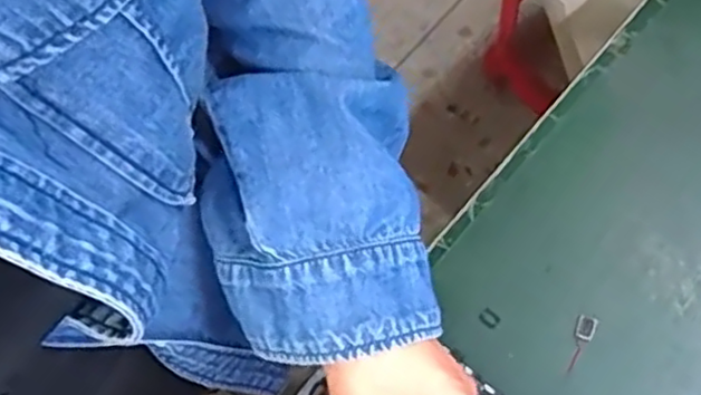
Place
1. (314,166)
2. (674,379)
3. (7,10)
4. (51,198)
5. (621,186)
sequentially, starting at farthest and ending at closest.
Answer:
(621,186) → (674,379) → (314,166) → (51,198) → (7,10)

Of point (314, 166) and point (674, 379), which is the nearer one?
point (314, 166)

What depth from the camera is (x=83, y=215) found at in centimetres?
24.8

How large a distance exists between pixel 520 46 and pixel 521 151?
73.1 cm

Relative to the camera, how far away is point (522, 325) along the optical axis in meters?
0.530

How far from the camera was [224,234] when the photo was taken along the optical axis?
1.326 ft

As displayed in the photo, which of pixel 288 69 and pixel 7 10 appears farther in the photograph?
pixel 288 69

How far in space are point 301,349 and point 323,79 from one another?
0.434 feet

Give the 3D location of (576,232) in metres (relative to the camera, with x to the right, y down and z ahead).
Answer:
(0.170, 0.027, 0.545)

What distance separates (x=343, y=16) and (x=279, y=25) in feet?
0.104

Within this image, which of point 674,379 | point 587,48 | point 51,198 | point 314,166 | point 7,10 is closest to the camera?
point 7,10

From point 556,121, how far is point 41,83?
42.6 cm

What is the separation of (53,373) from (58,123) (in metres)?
0.173

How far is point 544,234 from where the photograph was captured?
547mm

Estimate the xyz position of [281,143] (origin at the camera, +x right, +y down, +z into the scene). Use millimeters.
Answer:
(-32, -26, 375)

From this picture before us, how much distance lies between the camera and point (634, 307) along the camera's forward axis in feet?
1.702

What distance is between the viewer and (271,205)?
36.5cm

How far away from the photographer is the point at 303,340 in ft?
1.222

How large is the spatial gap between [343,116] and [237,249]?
3.47 inches

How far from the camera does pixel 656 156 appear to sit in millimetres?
555

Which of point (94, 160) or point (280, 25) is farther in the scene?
point (280, 25)

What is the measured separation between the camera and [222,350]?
1.464 ft

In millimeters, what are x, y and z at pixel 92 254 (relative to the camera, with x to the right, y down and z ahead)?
(-77, 17, 244)
